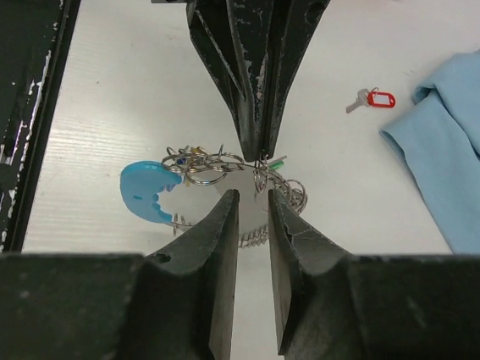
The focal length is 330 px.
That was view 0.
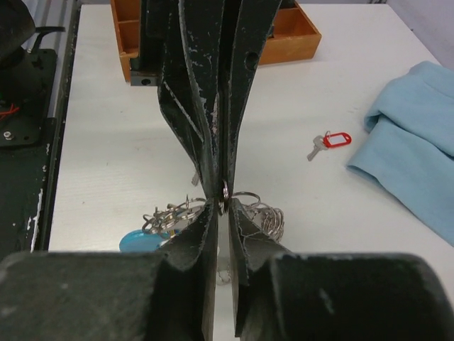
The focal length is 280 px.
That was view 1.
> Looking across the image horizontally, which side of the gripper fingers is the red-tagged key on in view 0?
right
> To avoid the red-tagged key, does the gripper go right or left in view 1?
left
